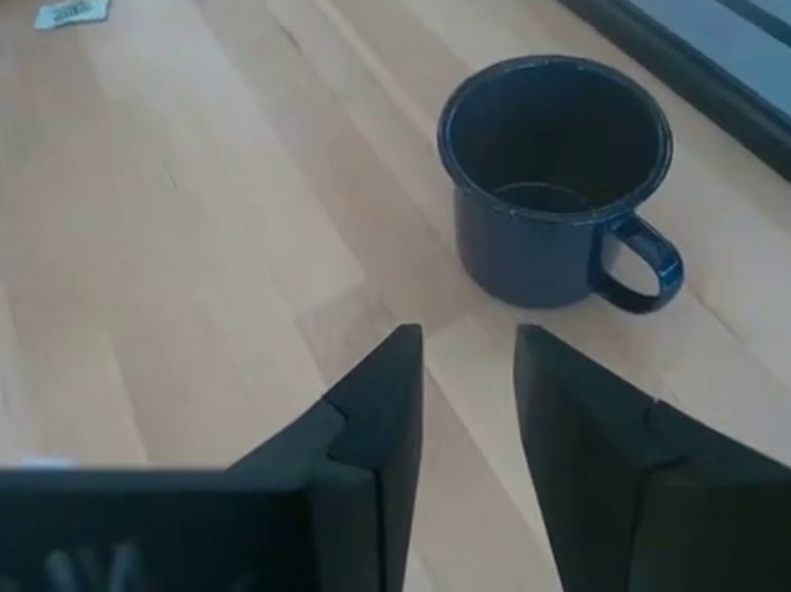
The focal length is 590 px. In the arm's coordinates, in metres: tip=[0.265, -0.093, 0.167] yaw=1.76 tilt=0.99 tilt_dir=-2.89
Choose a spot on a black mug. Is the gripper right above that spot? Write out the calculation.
Black mug: pixel (553, 141)
Where the gripper would land: (475, 551)
Gap right in the image: about 0.054 m
Gap up in the image: about 0.193 m
Image right, in the arm's axes = (cos(yaw), sin(yaw)) = (cos(1.76), sin(1.76)) = (-0.188, 0.982)
Image up, in the arm's axes = (-sin(yaw), cos(yaw)) = (-0.982, -0.188)
Move = gap right * image right + gap up * image up = 0.054 * (-0.188, 0.982) + 0.193 * (-0.982, -0.188) = (-0.200, 0.017) m
Target = tip + move = (0.265, -0.093) + (-0.200, 0.017) = (0.065, -0.076) m
Length of the move = sqrt((-0.200)^2 + 0.017^2) = 0.201 m
Lined up (within 0.02 m)? 0.201 >= 0.02, so no
